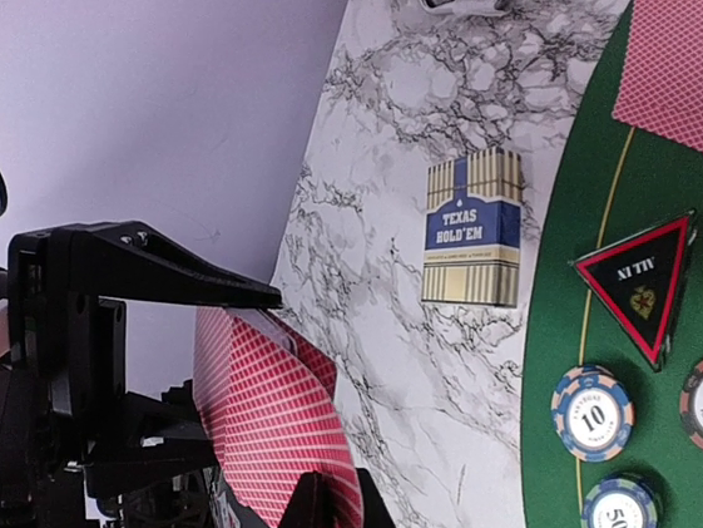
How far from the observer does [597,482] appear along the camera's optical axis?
164mm

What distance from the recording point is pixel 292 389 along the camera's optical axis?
4.33 inches

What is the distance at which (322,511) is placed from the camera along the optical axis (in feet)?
0.285

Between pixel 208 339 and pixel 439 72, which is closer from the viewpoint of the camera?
pixel 208 339

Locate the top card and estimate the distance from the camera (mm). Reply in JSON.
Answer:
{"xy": [272, 411], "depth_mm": 118}

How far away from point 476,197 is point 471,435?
0.472 feet

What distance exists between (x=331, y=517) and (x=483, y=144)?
0.796 ft

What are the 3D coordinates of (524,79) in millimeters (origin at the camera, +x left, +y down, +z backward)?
(-108, -113, -237)

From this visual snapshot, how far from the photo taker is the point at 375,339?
0.355 meters

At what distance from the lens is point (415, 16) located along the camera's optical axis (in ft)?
1.134

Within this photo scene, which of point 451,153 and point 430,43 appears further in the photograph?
point 430,43

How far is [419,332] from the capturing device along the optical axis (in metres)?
0.305

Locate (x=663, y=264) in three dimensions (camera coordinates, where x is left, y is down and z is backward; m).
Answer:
(-0.129, 0.000, -0.147)

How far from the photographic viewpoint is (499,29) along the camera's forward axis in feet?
0.836

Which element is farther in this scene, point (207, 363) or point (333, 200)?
point (333, 200)

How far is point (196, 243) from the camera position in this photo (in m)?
0.590

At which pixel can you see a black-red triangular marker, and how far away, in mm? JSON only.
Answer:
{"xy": [642, 280], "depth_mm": 155}

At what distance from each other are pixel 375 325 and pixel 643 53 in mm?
278

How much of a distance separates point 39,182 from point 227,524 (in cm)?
68.8
